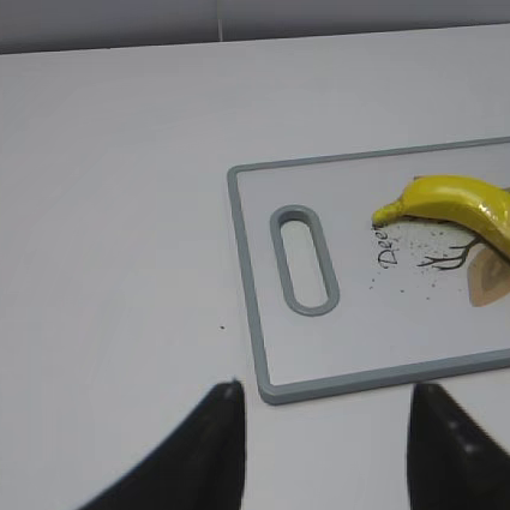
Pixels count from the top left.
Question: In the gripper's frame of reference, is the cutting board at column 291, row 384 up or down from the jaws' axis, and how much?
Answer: 123 mm down

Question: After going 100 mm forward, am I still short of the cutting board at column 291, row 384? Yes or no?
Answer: Yes

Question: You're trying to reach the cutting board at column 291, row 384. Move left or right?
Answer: left

